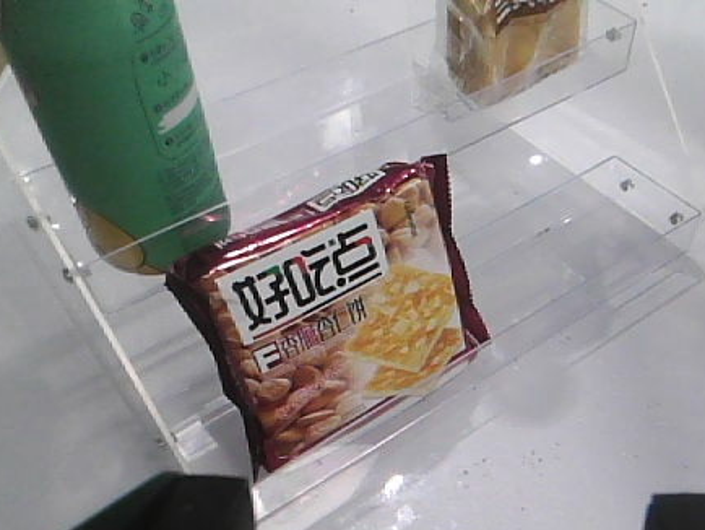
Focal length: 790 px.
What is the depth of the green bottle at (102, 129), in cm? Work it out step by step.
Physical size ~ 6.3 cm
Edge pixels: (47, 146), (199, 102)
Size in the image = sqrt((199 - 47)**2 + (146 - 102)**2) = 158 px
Distance from the camera = focal length * physical size / size in the image = 790 * 6.3 / 158 = 31.5 cm
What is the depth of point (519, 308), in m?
0.502
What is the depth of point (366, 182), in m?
0.381
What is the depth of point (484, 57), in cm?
42.5
